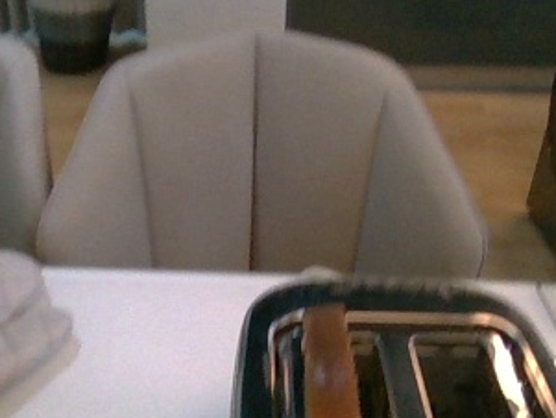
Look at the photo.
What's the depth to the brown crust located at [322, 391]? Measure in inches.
Close to 11.6 inches.

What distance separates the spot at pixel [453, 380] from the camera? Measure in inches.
The depth is 15.0 inches.

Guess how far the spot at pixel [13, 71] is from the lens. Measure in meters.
About 0.889 meters.

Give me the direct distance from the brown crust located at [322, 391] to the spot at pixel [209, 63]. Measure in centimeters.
Just about 63.2 centimeters.

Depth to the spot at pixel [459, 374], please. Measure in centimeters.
Looks like 38.0 centimeters.

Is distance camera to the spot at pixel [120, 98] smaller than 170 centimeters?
Yes

